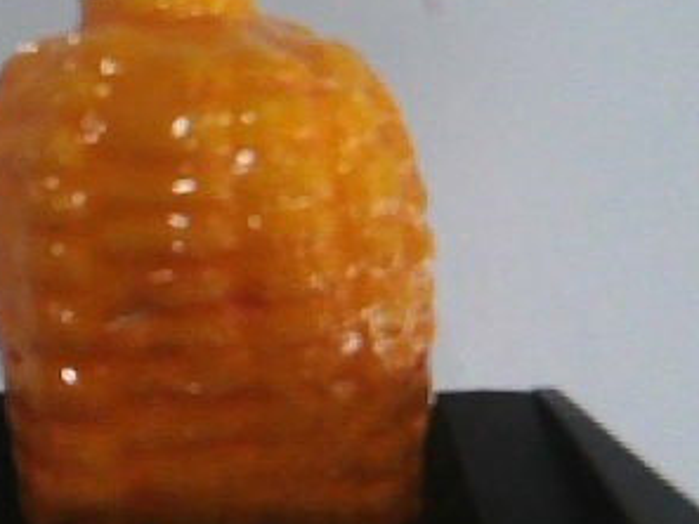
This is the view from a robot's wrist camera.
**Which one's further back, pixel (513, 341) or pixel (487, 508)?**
pixel (513, 341)

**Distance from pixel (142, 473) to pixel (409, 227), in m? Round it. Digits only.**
0.08

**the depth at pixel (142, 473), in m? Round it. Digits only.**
0.10

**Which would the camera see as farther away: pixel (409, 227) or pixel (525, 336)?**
pixel (525, 336)

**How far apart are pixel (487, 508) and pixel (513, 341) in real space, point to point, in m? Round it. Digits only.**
0.10

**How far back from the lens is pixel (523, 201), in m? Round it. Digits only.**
0.20

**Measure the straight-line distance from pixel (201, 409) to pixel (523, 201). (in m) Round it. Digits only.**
0.11

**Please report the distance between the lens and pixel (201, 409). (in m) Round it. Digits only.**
0.10

